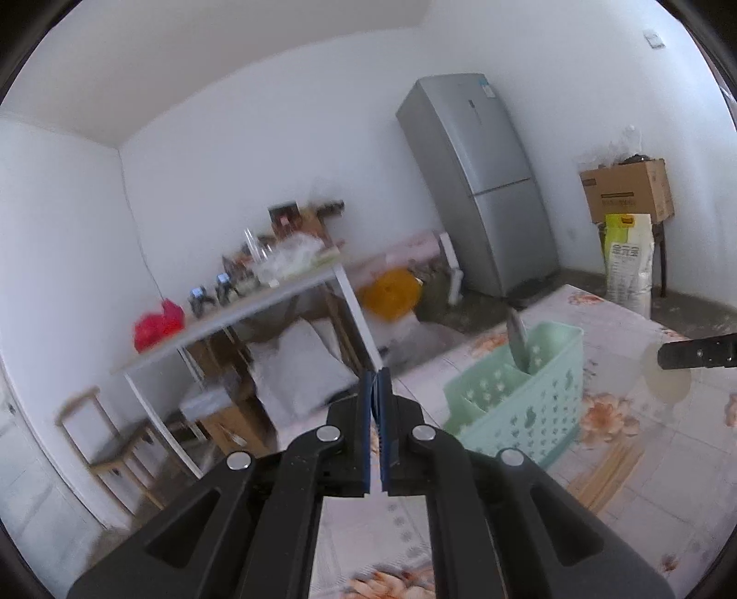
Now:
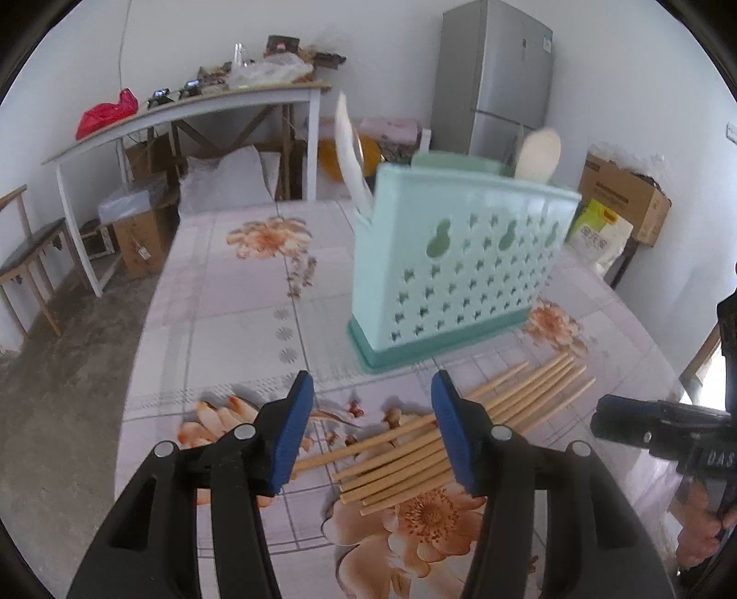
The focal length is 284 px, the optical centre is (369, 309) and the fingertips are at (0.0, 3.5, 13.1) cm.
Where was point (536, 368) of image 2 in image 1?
[592, 471]
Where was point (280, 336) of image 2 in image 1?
[396, 523]
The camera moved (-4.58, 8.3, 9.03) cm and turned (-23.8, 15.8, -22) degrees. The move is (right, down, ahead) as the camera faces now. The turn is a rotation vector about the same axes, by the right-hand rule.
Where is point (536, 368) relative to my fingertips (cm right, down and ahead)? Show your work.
Match in image 1: (592, 471)
Lens distortion: too large to triangulate
Estimated depth ~ 22.6 cm
Right of the camera ~ 15.4 cm
Down from the camera ~ 5.4 cm
Offset = (right, down, depth) - fingertips = (15.4, 5.4, 22.6) - (0.0, 3.5, 13.1) = (15.4, 1.9, 9.5) cm
Between the fingers? no
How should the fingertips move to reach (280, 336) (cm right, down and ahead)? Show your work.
Match in image 1: (396, 523)
Lens distortion: too large to triangulate
Estimated depth ~ 23.2 cm
Right of the camera ~ -7.5 cm
Down from the camera ~ 2.3 cm
Offset = (right, down, depth) - fingertips = (-7.5, 2.3, 23.2) - (0.0, 3.5, 13.1) = (-7.5, -1.2, 10.1) cm
Between the fingers? no
